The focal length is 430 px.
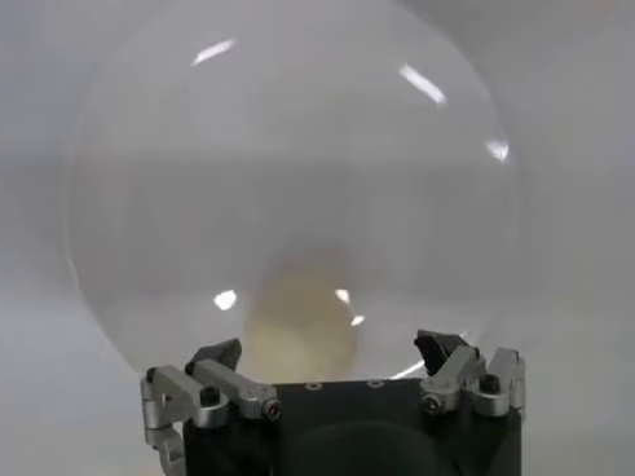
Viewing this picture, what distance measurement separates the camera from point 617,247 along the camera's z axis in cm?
37.6

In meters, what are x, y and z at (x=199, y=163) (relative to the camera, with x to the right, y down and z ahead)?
(-0.086, -0.054, 0.309)

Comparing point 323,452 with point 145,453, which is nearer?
point 323,452

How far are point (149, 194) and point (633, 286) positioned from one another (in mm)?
415

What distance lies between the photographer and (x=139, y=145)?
30.0 cm

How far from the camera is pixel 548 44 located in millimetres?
358

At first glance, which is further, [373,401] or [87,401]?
[87,401]

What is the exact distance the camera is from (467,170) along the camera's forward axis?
1.114ft

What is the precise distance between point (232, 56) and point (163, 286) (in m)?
0.17

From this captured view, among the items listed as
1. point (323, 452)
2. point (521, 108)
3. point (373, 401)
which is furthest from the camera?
point (521, 108)

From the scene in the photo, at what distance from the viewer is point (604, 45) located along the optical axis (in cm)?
36.5

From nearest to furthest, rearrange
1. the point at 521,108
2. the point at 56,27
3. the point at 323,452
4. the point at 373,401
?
the point at 323,452 → the point at 373,401 → the point at 56,27 → the point at 521,108

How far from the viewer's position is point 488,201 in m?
0.34

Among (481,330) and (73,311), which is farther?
(481,330)

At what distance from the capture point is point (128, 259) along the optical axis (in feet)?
0.99

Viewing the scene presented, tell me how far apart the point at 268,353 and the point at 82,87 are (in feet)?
0.77

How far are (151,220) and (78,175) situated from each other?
6.0 centimetres

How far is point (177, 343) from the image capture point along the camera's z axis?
30.9 centimetres

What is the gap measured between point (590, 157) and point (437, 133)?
0.470ft

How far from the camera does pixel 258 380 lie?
319mm

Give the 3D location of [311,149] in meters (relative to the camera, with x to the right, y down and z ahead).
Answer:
(-0.005, -0.066, 0.321)

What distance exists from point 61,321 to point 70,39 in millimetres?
201

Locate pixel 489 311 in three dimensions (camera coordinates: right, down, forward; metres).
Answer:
(0.140, 0.060, 0.349)
